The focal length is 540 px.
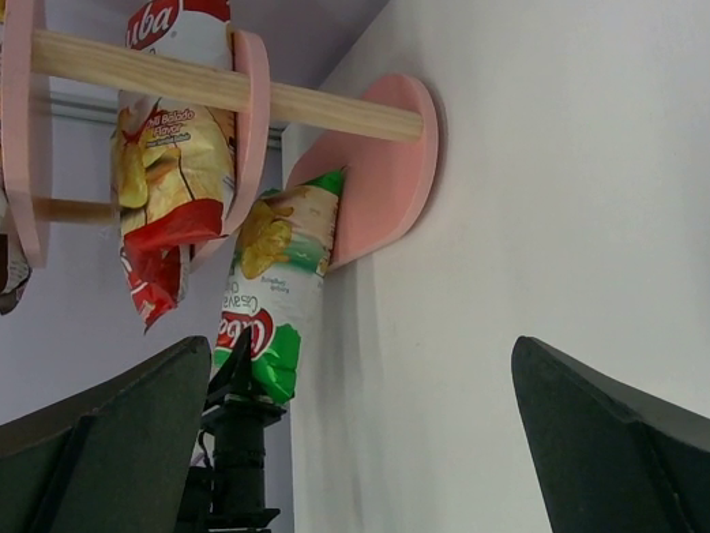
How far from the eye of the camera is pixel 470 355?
46.5 centimetres

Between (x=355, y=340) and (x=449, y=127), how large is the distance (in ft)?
0.936

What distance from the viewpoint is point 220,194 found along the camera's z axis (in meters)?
0.427

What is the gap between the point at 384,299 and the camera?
1.975 feet

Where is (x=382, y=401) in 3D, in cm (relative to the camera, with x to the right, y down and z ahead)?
(3.1, 15.2, 59.7)

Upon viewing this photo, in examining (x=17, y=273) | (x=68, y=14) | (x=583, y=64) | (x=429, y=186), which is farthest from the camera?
(x=68, y=14)

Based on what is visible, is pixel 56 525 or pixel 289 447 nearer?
pixel 56 525

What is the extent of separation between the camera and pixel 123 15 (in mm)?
640

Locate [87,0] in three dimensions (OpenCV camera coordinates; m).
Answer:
(-0.304, -0.303, 0.614)

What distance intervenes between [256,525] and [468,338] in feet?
0.994

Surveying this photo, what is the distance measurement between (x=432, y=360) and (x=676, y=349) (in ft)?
0.801

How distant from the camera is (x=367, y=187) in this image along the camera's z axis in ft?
1.950

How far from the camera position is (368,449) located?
618 millimetres

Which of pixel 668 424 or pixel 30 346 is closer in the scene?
pixel 668 424

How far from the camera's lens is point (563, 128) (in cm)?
38.7

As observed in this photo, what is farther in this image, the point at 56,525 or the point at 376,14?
the point at 376,14

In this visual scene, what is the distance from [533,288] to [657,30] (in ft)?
0.614

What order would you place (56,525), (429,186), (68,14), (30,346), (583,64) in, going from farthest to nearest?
(30,346) > (68,14) > (429,186) > (583,64) > (56,525)

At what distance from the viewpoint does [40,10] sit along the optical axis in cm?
39.7

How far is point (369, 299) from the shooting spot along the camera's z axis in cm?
63.5

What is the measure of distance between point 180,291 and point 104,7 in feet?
1.138

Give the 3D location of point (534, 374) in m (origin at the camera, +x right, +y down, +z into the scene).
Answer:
(0.044, 0.026, 0.129)

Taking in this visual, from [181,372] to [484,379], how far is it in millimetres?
362
